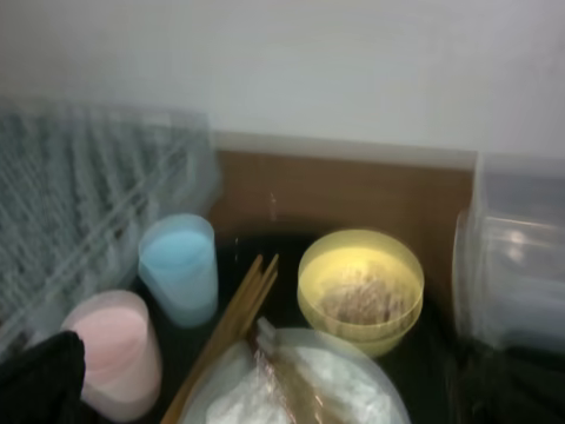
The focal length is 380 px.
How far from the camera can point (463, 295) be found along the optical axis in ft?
1.298

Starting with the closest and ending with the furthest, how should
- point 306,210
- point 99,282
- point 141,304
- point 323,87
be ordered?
point 141,304
point 99,282
point 306,210
point 323,87

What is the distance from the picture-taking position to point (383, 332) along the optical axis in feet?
1.134

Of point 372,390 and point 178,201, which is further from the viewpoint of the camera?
point 178,201

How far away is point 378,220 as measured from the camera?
51.4cm

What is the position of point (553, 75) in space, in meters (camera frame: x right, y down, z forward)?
(0.352, -0.177, 0.509)

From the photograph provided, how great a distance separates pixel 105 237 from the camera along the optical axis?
0.391 meters

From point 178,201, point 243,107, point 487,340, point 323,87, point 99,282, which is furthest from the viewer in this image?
point 243,107

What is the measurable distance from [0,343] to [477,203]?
1.511 feet

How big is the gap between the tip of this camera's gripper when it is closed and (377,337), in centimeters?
27.9

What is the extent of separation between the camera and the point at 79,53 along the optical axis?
0.691m

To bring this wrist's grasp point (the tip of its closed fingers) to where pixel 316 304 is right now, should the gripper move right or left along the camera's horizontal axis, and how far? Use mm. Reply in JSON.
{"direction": "right", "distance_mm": 40}

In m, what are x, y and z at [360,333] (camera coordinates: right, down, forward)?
(0.070, 0.110, 0.349)

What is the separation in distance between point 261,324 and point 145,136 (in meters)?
0.379

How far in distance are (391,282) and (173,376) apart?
9.52 inches

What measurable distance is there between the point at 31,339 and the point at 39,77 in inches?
25.41

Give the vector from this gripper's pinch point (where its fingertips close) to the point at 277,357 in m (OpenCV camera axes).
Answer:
(0.000, 0.102, 0.265)

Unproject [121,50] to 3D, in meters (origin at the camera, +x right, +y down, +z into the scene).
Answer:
(-0.285, -0.287, 0.661)

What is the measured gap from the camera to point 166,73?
0.666 metres

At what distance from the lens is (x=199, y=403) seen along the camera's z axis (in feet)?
1.125

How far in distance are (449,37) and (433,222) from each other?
0.245 meters

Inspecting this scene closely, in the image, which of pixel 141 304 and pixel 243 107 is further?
pixel 243 107

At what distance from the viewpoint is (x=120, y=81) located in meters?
0.705

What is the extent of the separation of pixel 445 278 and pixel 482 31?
320 millimetres

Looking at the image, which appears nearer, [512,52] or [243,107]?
[512,52]

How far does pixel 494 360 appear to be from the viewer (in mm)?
79

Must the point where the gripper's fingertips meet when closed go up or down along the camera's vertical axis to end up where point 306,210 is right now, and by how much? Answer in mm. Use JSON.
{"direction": "up", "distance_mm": 37}
